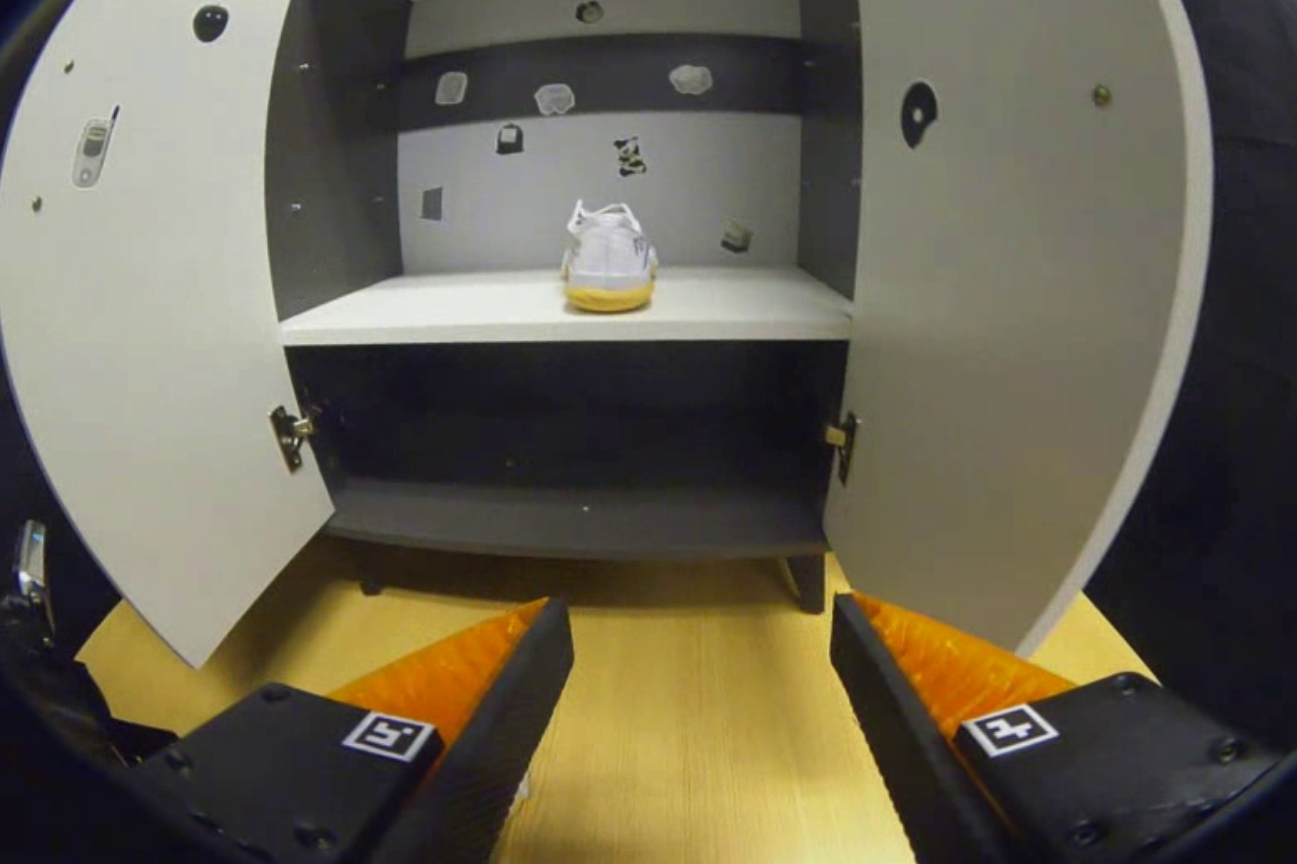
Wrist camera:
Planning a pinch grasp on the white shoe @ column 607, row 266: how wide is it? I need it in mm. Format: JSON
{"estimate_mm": 64}
